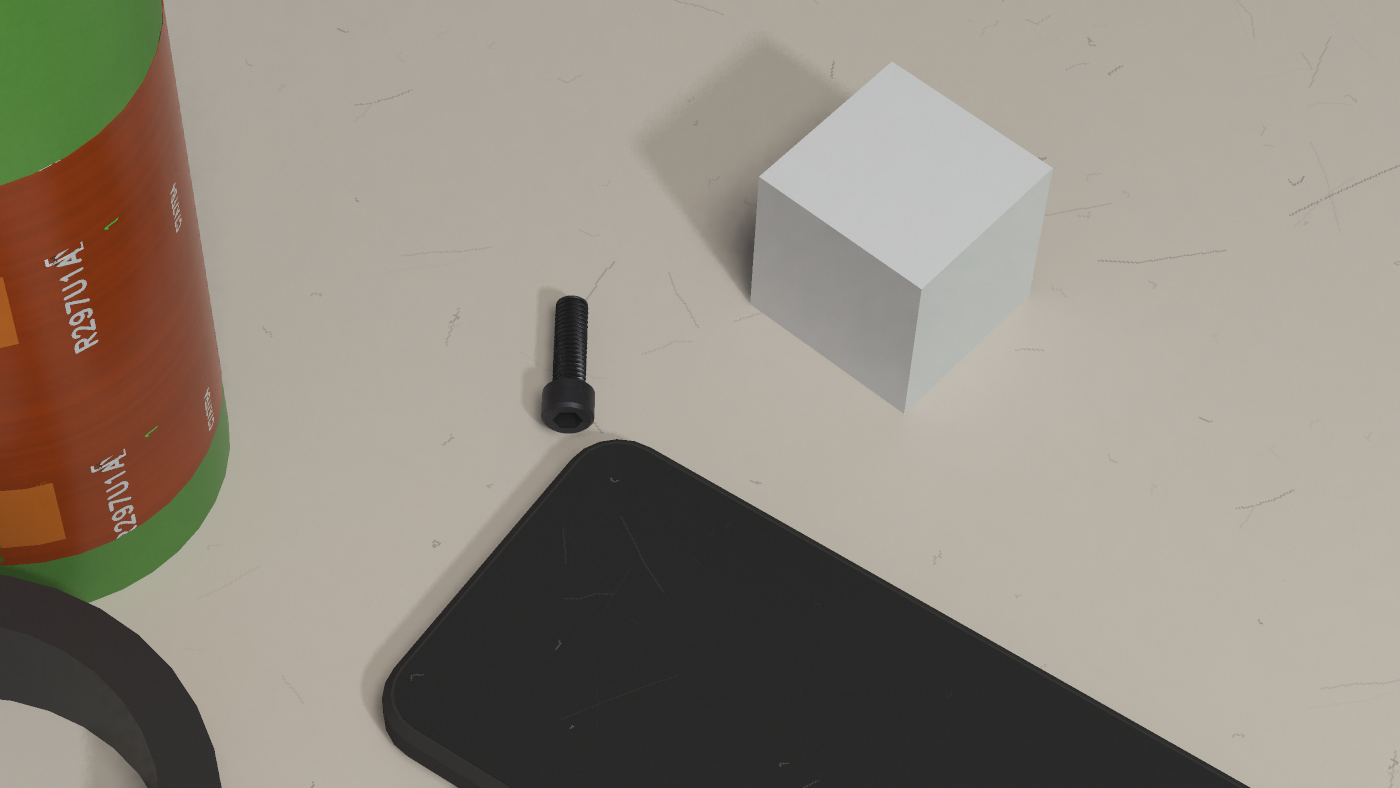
Prompt: How far into the scene is the spot at pixel 1390,122, counting from the camera?
Response: Around 0.607 m.

Prompt: Quick one: depth of the bolt at pixel 569,371?
Response: Estimated at 0.557 m.

Prompt: What's farther from the viewpoint: the spot at pixel 69,252 or the cube at pixel 897,235?
Response: Farther: the cube at pixel 897,235

